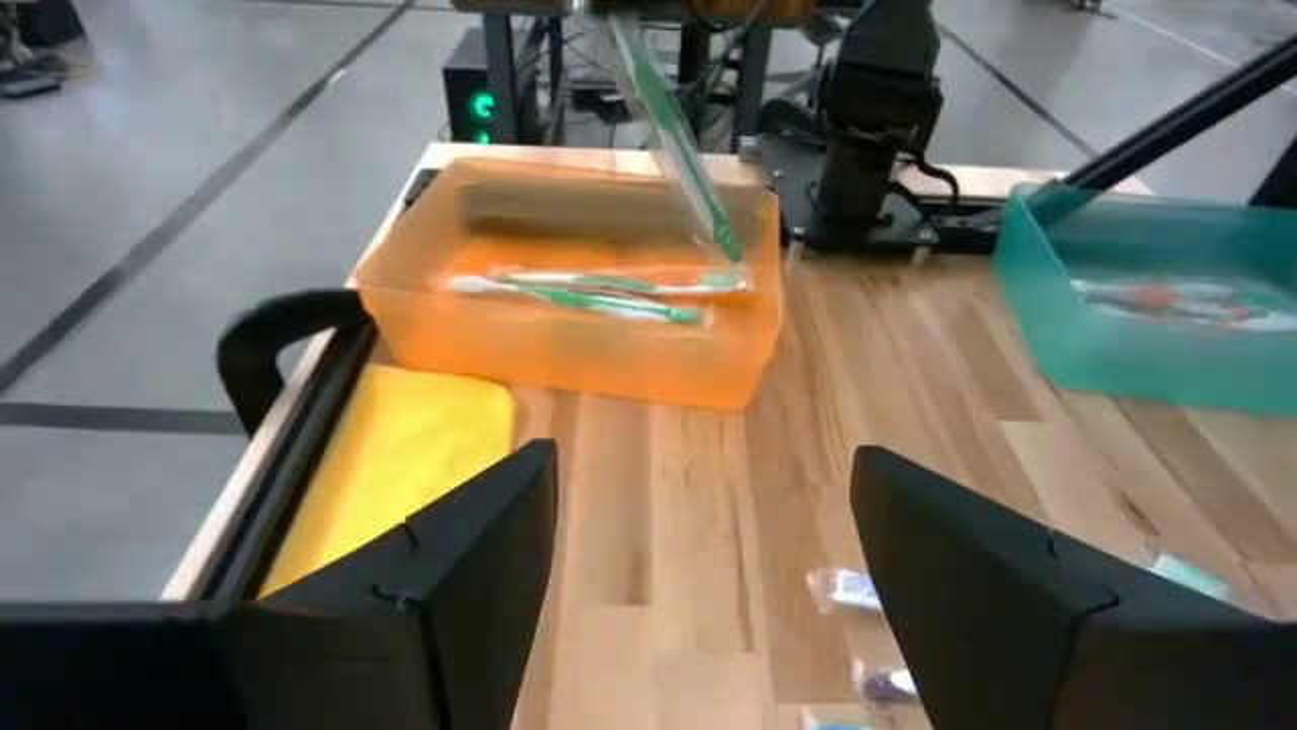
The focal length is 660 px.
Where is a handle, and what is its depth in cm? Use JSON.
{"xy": [294, 315], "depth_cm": 40.1}
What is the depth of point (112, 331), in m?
1.670
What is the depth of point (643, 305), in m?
0.476
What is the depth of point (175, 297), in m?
1.791
